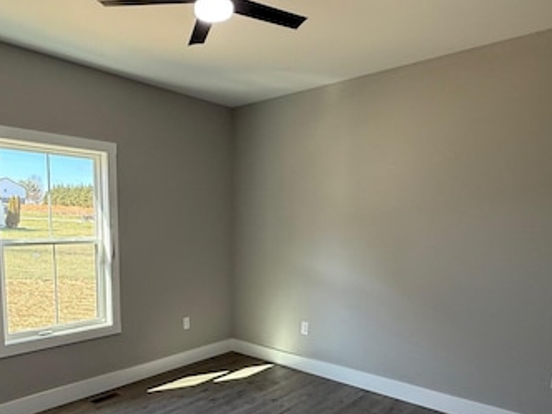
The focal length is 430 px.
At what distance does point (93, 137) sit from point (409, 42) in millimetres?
2412

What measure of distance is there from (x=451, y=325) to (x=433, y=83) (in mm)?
1785

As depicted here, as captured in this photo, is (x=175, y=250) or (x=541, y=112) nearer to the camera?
(x=541, y=112)

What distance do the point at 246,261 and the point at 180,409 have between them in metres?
1.81

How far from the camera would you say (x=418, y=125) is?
137 inches

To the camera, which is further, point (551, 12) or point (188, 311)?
point (188, 311)

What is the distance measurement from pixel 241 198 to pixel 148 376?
80.1 inches

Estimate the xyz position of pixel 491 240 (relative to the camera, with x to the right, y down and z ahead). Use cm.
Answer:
(147, 26, 311)

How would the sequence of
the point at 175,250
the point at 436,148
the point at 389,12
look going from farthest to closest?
the point at 175,250 → the point at 436,148 → the point at 389,12

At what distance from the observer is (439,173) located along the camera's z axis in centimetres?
335

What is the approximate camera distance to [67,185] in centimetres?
328

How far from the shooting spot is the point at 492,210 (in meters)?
3.12

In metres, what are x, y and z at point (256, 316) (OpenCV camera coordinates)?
(-0.22, 1.19, 4.41)

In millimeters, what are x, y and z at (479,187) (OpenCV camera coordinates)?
(1400, -105, 3184)

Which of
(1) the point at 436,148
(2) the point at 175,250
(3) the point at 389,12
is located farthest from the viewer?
(2) the point at 175,250

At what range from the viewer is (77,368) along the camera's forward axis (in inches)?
124

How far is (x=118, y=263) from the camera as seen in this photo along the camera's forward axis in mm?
3512

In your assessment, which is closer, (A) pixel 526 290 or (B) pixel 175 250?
(A) pixel 526 290

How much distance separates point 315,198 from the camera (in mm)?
4011

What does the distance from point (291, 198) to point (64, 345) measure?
7.86 ft

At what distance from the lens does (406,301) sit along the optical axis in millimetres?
3440

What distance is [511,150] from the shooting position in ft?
10.1

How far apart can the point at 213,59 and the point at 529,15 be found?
1.98 meters
